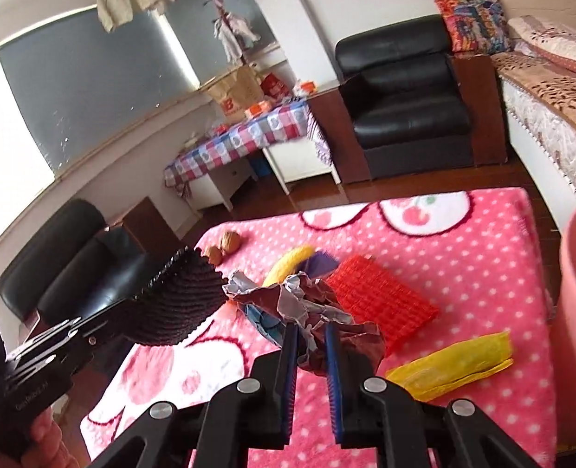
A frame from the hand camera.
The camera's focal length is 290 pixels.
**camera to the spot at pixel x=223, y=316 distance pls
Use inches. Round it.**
14

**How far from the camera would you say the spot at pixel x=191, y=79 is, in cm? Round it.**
229

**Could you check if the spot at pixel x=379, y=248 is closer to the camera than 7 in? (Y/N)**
N

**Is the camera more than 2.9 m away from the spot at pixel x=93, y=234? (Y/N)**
N

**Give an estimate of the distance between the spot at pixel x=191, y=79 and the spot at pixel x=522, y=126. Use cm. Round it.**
256

